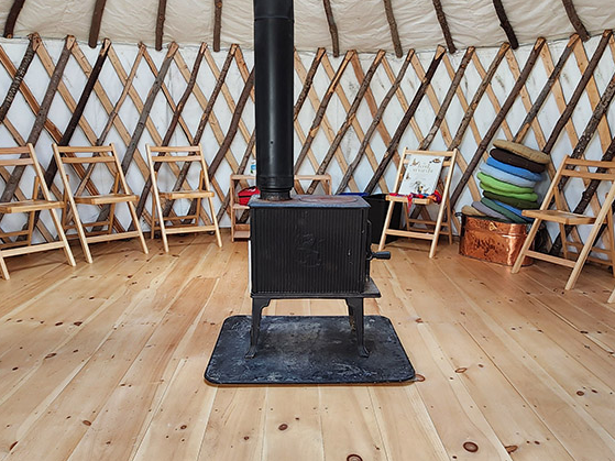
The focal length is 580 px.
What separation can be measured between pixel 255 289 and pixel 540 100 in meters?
2.64

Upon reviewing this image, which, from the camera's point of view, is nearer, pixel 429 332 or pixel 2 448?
pixel 2 448

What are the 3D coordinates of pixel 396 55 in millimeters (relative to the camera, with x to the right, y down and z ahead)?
(676, -1301, 4364)

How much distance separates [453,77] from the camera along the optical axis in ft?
13.8

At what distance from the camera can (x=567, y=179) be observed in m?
3.78

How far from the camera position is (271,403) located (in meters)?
1.77

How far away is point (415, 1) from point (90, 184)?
8.33 feet

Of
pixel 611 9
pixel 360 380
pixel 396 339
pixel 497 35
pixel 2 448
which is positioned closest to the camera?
pixel 2 448

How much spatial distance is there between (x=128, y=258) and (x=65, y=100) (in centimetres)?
114

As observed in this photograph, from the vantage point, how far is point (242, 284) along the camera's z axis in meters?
3.17

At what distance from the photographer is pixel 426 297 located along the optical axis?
2895 mm

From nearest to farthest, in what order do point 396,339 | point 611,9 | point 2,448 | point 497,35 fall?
point 2,448 < point 396,339 < point 611,9 < point 497,35

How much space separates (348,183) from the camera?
4591 mm

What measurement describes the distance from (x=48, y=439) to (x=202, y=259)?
2281mm

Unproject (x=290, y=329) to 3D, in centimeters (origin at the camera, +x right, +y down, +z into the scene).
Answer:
(-6, 42, 238)

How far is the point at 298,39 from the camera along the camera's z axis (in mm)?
4274

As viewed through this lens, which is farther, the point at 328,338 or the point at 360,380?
the point at 328,338

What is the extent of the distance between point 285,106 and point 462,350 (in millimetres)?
1151

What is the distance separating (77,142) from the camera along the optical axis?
13.6ft

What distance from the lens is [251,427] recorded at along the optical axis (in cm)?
162

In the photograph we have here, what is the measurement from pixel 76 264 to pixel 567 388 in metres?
2.94

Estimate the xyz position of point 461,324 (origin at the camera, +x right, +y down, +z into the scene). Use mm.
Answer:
(680, 414, 2488)

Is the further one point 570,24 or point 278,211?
point 570,24
